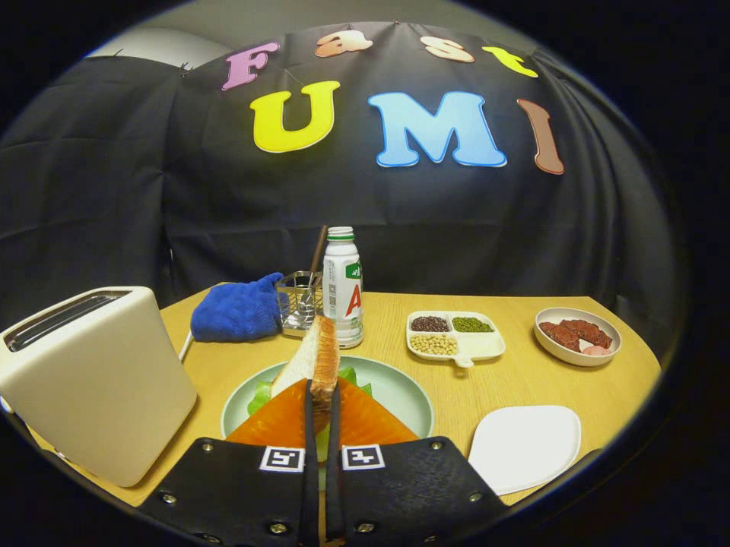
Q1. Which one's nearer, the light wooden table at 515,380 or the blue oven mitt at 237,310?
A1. light wooden table

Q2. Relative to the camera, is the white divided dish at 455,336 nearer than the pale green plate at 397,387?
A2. no

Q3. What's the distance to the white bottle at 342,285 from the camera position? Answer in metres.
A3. 0.356

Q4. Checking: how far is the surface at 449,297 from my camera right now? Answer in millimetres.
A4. 589

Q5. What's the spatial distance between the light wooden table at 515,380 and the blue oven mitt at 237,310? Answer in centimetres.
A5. 46.0

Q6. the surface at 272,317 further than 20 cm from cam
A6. yes

